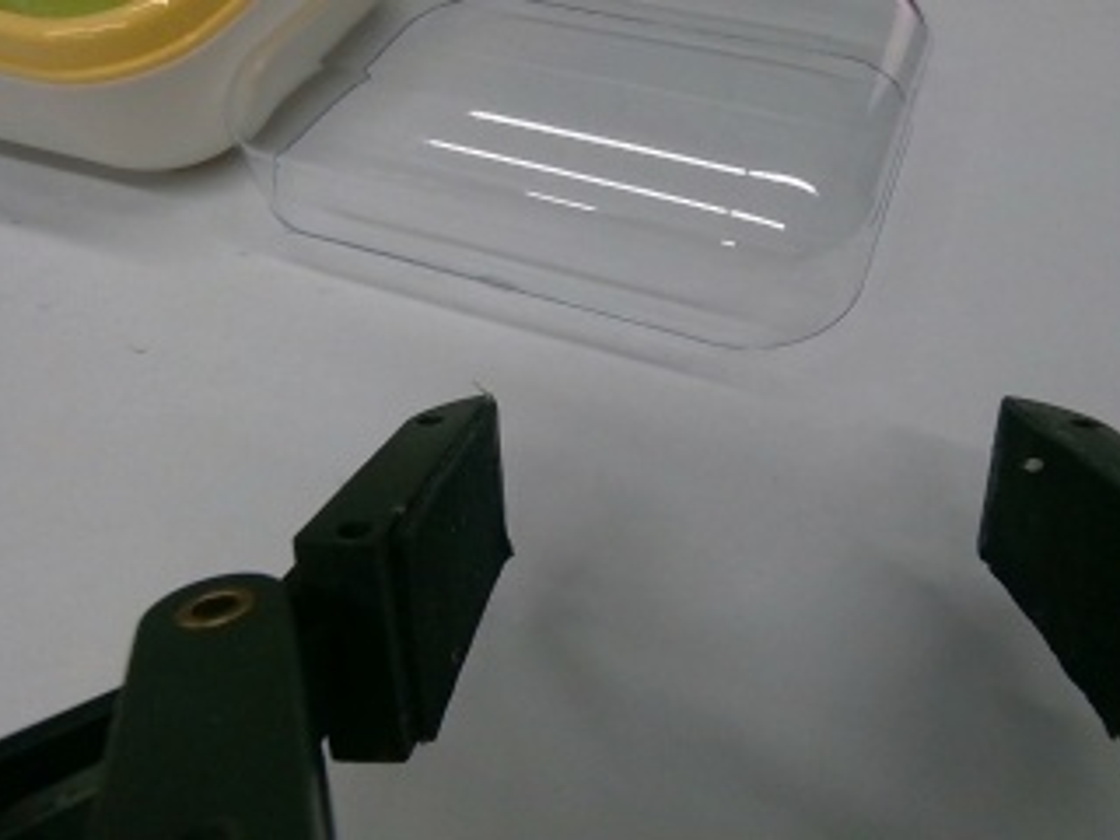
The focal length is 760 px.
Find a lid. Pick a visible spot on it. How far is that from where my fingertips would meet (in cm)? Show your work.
Where the fingertips would meet: pixel (737, 464), depth ≈ 11.2 cm
Lid: pixel (621, 155), depth ≈ 16.7 cm
Ahead = object depth - fingertip depth = 16.7 - 11.2 = 5.5 cm
Right of the fingertips ≈ -2.1 cm
Down from the fingertips ≈ -6.5 cm
Distance = √(ahead² + right² + down²) = √(5.5² + (-2.1)² + (-6.5)²) = 8.8 cm
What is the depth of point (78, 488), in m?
0.126
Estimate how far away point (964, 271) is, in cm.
14.8
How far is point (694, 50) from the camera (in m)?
0.187
